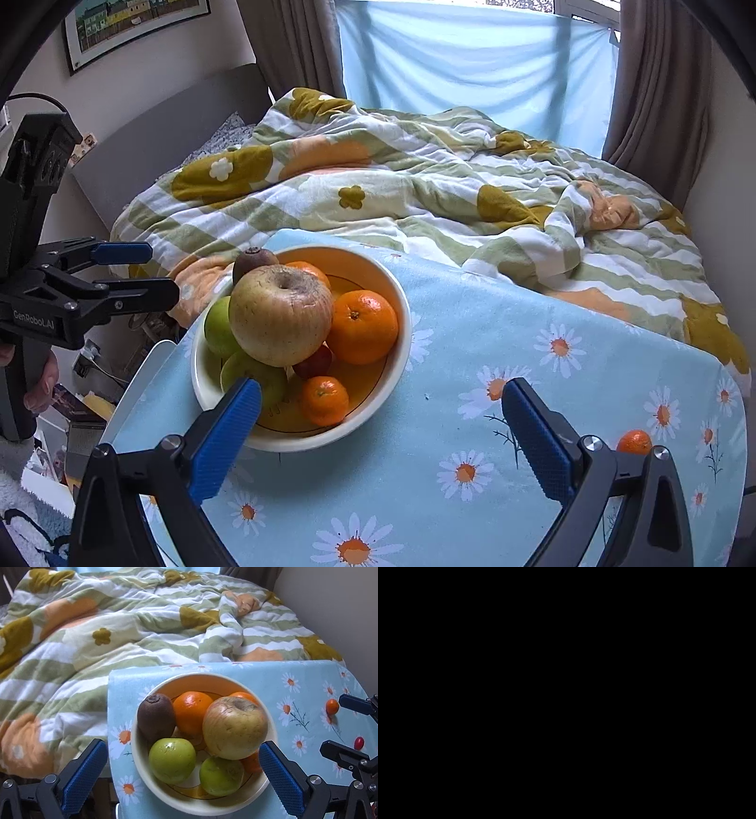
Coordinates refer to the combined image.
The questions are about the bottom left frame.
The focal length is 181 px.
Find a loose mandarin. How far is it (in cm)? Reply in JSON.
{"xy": [331, 705], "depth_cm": 29.9}
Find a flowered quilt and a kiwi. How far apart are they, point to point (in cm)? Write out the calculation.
Flowered quilt: at (98, 636), depth ~ 54.1 cm
Kiwi: at (156, 717), depth ~ 20.0 cm
Offset across the image ~ 33.3 cm
Depth offset = 54.1 - 20.0 = 34.1 cm
Total distance = sqrt(offset across the image**2 + depth offset**2) = sqrt(33.3**2 + 34.1**2) = 47.7 cm
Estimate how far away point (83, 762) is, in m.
0.080
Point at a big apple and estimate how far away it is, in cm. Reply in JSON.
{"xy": [235, 727], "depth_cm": 15.7}
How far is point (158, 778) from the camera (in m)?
0.184
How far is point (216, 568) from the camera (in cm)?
127.9
